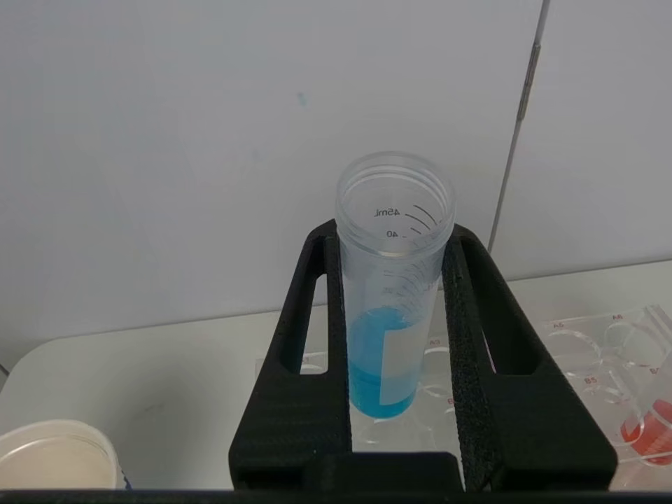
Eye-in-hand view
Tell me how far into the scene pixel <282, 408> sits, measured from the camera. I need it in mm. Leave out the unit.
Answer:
74
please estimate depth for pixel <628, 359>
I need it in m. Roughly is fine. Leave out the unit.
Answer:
0.24
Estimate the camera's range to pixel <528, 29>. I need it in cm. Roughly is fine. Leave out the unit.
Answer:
24
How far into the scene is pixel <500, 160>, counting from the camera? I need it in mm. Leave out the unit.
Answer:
302
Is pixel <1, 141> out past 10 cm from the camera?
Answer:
yes
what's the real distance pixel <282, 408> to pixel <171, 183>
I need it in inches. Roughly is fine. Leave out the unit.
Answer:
10
